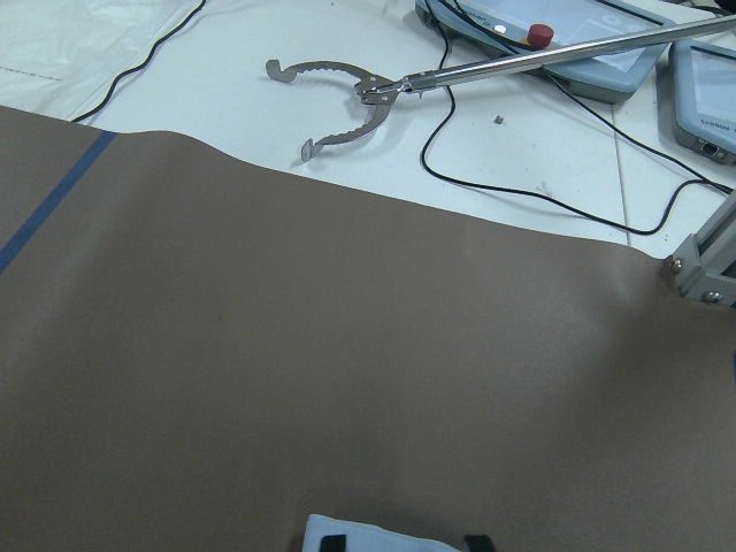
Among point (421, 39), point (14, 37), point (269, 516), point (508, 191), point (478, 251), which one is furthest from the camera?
point (421, 39)

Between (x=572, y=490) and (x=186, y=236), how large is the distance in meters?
0.238

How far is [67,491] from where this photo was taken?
21.6 cm

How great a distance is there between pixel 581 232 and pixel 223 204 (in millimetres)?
334

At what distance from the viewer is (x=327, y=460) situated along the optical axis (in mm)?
236

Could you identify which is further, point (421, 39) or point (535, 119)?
point (421, 39)

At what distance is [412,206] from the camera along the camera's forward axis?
343 mm

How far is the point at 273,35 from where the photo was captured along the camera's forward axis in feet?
2.104

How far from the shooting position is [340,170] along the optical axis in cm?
51.0

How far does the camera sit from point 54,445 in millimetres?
227

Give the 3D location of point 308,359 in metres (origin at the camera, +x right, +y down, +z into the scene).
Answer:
(-0.030, 0.040, 0.267)

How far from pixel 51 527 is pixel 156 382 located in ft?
0.227

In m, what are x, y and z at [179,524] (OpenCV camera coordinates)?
(-0.075, 0.098, 0.214)

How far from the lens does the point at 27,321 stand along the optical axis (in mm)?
261

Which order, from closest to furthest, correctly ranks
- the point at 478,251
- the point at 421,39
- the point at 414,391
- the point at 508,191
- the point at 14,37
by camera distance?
the point at 414,391 < the point at 478,251 < the point at 508,191 < the point at 14,37 < the point at 421,39

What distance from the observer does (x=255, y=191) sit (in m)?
0.335

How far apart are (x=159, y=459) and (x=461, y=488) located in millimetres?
131

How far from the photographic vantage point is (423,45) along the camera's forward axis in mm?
669

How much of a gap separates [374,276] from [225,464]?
0.417ft

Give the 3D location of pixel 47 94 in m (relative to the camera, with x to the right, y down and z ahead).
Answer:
(-0.315, -0.181, 0.523)

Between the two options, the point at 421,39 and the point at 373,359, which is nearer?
the point at 373,359

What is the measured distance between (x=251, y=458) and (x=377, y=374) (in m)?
0.071

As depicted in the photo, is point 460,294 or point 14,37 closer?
point 460,294
